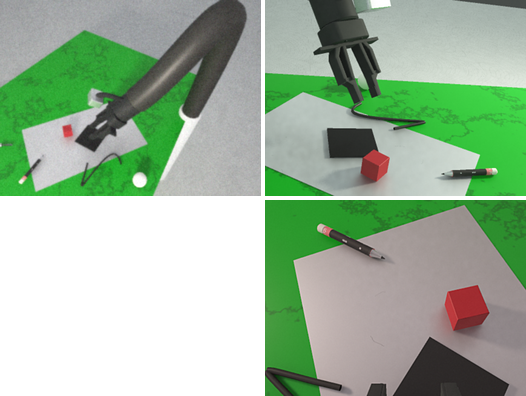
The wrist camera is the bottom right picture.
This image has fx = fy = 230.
Input: What distance is the pen located at x=349, y=241 from the camera at?
Output: 28.6 centimeters
Input: Checking: how far is point x=322, y=321 from my camera right now?
Output: 25.2 centimeters
Input: At what distance from the camera does the cube located at x=465, y=307 appear?
Output: 21.1 centimeters
Input: Report the depth value at point x=513, y=376.
Output: 20.9 centimeters
Input: Which is closer: point x=458, y=209, point x=452, y=322?
Output: Point x=452, y=322
Input: Give me the depth of point x=350, y=387.
Output: 21.9 centimeters
